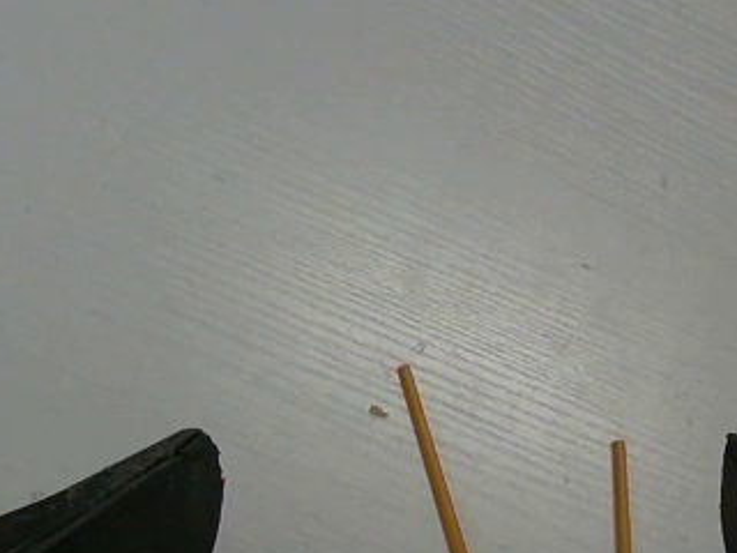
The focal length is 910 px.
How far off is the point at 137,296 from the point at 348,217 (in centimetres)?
8.3

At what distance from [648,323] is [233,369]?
0.534ft

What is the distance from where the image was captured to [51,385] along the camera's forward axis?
335mm

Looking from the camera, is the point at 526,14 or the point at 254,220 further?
the point at 526,14

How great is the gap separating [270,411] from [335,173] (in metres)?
0.095

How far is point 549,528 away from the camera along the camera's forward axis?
0.333 m

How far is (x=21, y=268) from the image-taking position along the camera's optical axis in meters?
0.343

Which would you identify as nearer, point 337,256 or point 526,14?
point 337,256

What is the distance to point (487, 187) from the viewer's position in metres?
0.363

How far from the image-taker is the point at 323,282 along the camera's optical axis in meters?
0.350

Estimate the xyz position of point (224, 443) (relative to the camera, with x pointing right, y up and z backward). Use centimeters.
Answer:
(-5.1, -6.1, -33.4)

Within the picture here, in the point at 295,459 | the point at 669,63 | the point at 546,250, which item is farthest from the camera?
the point at 669,63

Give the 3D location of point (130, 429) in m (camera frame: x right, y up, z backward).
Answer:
(-0.084, -0.055, -0.333)

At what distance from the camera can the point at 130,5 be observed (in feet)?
1.213

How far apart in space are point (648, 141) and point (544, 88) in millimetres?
49

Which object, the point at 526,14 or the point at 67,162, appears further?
the point at 526,14

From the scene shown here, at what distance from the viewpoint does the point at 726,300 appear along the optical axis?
360 millimetres

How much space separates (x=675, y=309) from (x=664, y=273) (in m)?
0.016

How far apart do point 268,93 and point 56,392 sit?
136 millimetres

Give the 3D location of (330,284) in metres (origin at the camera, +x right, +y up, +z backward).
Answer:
(-0.014, -0.004, -0.350)

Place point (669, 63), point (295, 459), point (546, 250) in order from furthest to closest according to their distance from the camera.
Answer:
point (669, 63) → point (546, 250) → point (295, 459)

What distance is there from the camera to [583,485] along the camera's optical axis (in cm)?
33.8

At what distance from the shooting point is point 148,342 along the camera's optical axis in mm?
340
